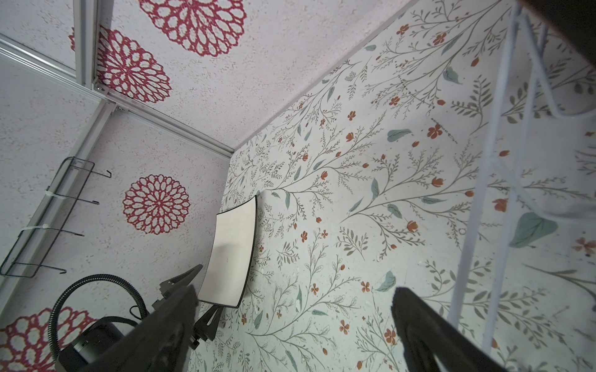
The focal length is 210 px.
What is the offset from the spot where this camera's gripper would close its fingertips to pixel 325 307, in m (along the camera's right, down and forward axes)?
(0.041, 0.110, 0.189)

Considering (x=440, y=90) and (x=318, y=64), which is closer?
(x=440, y=90)

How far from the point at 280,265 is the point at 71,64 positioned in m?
0.703

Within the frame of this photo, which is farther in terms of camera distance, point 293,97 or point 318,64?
point 293,97

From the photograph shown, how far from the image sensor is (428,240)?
219mm

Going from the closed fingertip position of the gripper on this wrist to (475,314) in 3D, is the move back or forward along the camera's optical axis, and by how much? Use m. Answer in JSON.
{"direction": "forward", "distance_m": 0.082}

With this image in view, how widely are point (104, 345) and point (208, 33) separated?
0.567 meters

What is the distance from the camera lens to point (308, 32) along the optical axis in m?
0.437

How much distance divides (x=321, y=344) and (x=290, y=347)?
61mm

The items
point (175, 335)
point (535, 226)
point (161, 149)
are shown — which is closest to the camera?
point (175, 335)

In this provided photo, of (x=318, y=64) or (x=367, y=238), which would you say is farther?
(x=318, y=64)

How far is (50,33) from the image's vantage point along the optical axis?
1.520 ft

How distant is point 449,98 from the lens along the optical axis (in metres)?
0.249

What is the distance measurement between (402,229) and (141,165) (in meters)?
0.700

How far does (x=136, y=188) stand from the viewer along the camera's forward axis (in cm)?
59.7

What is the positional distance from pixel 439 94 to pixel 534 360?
0.248m

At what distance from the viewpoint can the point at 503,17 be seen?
9.20 inches

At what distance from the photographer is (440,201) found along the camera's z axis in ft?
0.729

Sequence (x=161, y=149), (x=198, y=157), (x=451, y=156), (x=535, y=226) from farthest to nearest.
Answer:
(x=198, y=157) > (x=161, y=149) > (x=451, y=156) > (x=535, y=226)

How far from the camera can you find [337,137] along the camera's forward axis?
1.216 feet

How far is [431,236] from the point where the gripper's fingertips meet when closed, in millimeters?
189

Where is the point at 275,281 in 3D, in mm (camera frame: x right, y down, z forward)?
(-37, 169, 374)

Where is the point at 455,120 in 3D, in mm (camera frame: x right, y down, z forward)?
(181, -65, 236)

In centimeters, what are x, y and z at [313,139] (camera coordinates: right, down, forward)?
(3.6, -7.9, 42.4)

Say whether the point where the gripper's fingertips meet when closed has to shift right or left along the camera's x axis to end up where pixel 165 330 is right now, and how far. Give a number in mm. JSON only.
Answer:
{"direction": "left", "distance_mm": 46}

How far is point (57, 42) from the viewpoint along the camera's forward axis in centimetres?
47.9

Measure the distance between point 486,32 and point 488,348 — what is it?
11.97 inches
